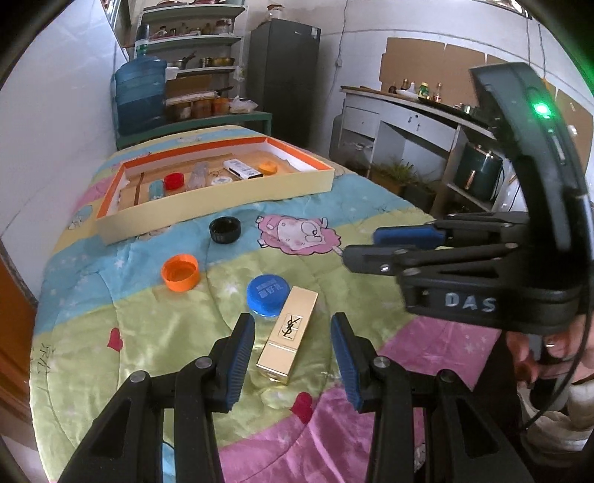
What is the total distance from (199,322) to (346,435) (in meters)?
0.114

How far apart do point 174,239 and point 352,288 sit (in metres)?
0.167

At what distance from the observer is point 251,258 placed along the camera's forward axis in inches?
7.50

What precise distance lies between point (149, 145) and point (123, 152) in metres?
0.099

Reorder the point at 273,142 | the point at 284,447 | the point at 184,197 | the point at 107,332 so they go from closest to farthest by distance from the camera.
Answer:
the point at 284,447, the point at 107,332, the point at 184,197, the point at 273,142

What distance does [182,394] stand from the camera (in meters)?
0.057

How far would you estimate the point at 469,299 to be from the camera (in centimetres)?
6.2

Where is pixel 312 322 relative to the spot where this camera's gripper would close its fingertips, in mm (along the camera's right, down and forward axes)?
(12, 8, 18)

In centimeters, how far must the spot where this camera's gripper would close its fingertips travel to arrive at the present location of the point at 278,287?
2.9

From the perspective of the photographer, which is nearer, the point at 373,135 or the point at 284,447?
the point at 284,447

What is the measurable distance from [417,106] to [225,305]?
1303mm

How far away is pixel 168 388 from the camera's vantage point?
6.5 cm

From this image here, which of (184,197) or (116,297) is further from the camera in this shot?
(184,197)

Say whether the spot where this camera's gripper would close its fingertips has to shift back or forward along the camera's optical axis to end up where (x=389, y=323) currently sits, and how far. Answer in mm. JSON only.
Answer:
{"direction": "forward", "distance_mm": 20}

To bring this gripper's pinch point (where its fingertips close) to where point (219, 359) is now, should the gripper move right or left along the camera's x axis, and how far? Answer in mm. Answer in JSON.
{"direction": "left", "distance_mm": 29}

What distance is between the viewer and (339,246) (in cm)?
21.4

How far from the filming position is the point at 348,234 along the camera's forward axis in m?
0.231

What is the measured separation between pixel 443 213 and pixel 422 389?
1.377 metres

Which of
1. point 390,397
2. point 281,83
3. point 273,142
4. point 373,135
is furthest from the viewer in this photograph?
point 281,83

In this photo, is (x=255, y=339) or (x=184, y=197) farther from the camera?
(x=184, y=197)

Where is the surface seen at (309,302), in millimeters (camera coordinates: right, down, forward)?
(9, 27, 140)

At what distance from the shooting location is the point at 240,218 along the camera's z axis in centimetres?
23.4

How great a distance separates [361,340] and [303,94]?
8.083 ft

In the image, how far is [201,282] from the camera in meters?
0.165

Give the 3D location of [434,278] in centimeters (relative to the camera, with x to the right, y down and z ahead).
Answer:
(5.3, 0.7, 7.4)

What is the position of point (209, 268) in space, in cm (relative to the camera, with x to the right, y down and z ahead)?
(-6.9, 0.7, 17.8)

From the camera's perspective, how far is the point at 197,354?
0.402ft
